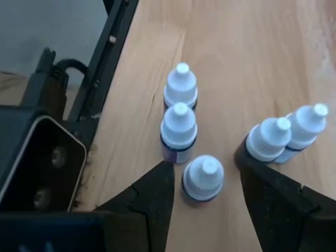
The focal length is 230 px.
How big is the sideways gap from the hand to the dark box seen at (25,165), and which way, in cm? Left: 6.8 centimetres.
If I'm looking through this camera, how far away is the dark box seen at (25,165), in cm? 8.0 centimetres.
